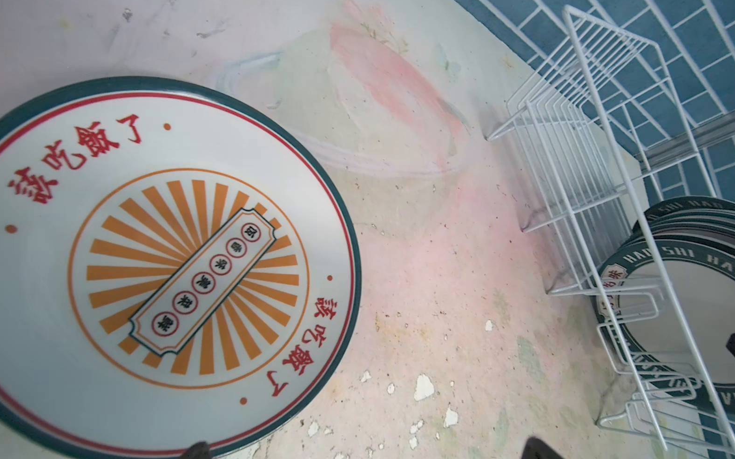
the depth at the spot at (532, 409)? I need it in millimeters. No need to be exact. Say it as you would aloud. two hundred ninety-four millimetres
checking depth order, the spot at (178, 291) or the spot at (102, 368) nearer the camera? the spot at (102, 368)
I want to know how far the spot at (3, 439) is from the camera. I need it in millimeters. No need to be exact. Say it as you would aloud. one hundred nineteen millimetres
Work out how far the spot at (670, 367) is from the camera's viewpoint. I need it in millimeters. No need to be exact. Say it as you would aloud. three hundred thirty-seven millimetres
